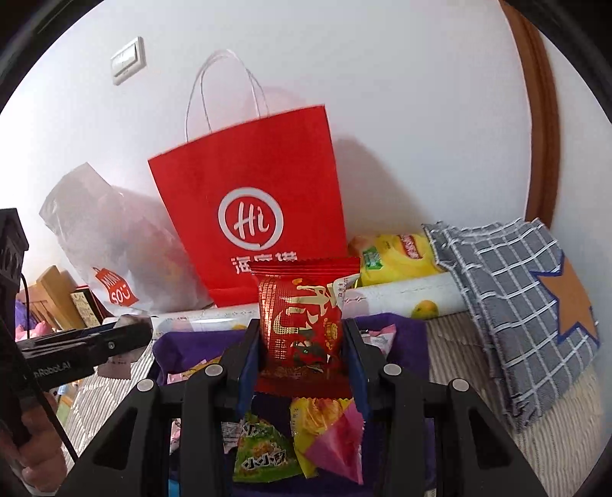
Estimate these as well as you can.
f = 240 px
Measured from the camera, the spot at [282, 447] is 16cm away.
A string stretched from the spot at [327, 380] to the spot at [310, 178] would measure 20cm.
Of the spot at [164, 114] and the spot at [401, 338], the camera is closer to the spot at [401, 338].
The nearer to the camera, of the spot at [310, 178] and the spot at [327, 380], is the spot at [327, 380].
